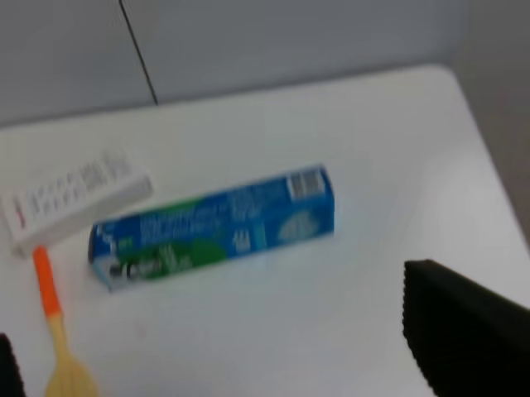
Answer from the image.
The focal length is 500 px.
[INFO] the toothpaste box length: 0.226 m.
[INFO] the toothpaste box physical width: 0.066 m.
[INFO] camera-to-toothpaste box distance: 0.450 m.
